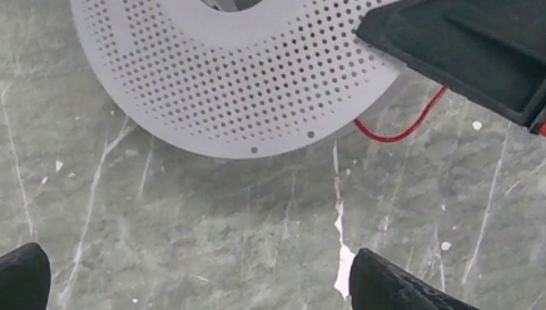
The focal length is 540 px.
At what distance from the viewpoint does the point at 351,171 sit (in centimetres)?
40.0

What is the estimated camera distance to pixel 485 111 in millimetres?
435

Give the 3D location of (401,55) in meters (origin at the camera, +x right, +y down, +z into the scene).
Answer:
(0.054, -0.042, 0.239)

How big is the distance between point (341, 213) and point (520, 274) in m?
0.158

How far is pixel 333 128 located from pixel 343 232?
15.8 centimetres

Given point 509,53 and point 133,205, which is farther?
point 133,205

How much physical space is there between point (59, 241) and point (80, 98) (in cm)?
9.5

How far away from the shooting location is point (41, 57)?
0.343m

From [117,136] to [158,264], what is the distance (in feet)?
0.296

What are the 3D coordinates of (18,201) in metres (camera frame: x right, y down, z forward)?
(-0.165, 0.030, 0.333)

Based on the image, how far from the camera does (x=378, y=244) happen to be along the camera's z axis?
1.324 ft

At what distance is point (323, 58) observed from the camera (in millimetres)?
256

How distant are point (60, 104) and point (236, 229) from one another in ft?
0.472

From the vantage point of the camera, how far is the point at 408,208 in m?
0.412

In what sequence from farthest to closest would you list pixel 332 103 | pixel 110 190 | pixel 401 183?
pixel 401 183 → pixel 110 190 → pixel 332 103

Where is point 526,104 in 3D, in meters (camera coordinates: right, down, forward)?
(0.096, -0.019, 0.217)

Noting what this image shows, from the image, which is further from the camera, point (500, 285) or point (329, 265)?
point (500, 285)

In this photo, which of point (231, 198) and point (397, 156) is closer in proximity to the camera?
point (231, 198)

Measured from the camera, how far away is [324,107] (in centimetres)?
25.6

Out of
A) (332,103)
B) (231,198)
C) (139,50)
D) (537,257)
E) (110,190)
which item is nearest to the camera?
(332,103)

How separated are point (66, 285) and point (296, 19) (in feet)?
0.730

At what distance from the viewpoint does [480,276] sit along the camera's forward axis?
42.6cm

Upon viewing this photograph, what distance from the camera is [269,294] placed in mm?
378
